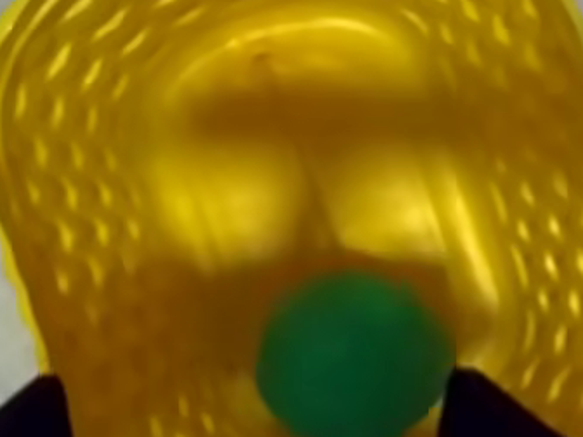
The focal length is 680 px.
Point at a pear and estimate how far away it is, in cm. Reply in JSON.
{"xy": [351, 361], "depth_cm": 21.8}
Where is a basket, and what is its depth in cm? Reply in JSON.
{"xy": [113, 144], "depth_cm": 26.1}
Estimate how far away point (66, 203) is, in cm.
22.5
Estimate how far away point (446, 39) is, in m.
0.250
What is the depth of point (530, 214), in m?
0.239
